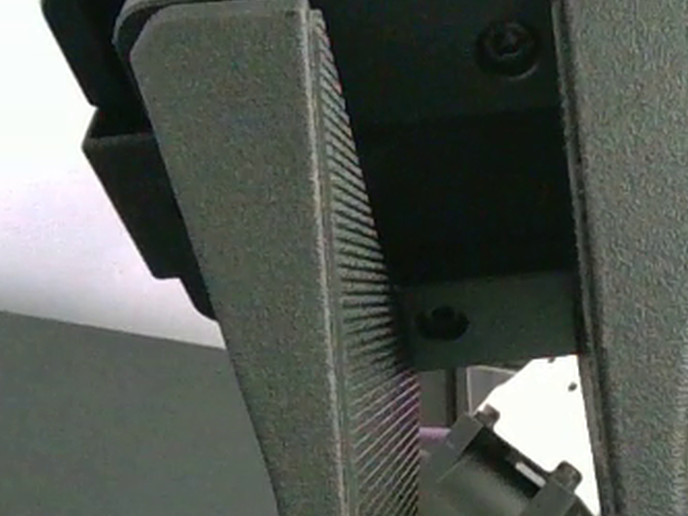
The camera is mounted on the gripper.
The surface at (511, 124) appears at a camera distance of 0.114m.
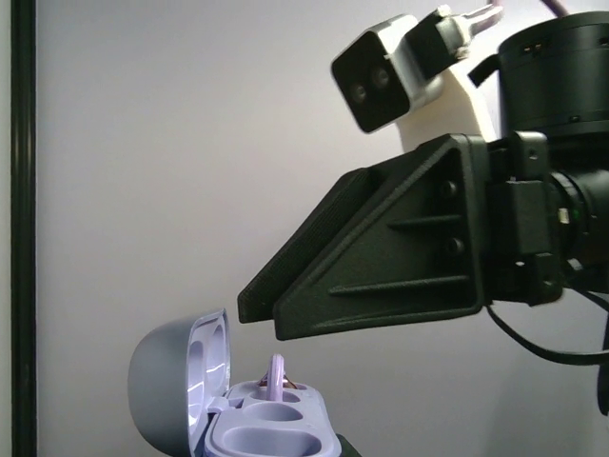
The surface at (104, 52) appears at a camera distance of 0.696m.
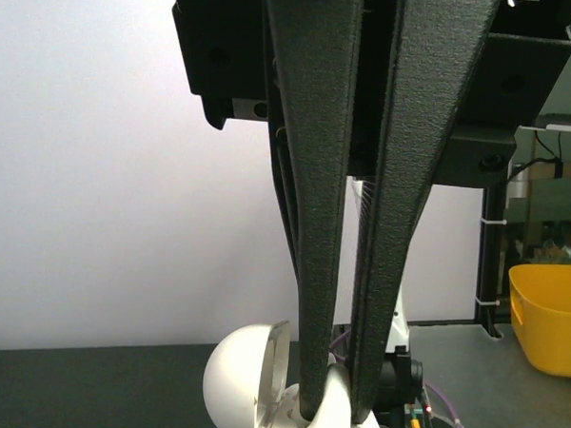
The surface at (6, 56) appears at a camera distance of 0.740m.
